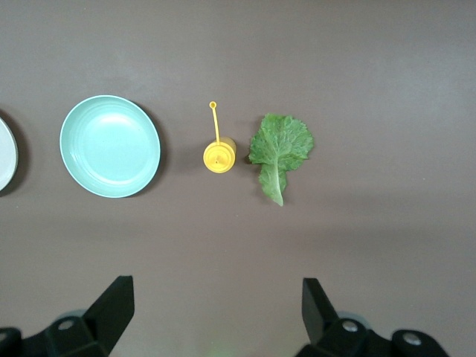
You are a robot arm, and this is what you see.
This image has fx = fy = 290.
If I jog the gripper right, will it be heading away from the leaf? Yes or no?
no
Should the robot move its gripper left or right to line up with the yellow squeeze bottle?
left
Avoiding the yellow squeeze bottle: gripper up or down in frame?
down
